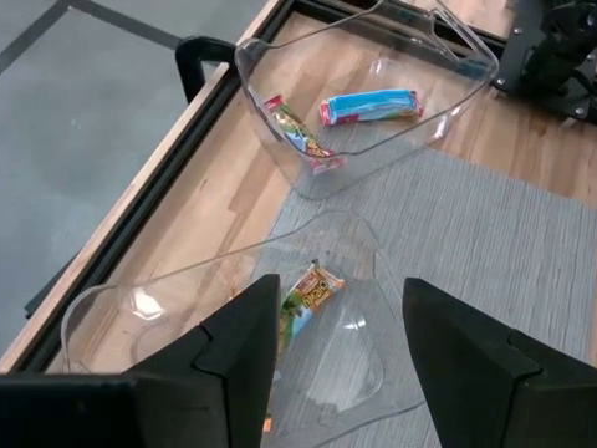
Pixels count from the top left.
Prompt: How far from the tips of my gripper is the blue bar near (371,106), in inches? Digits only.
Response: 17.2

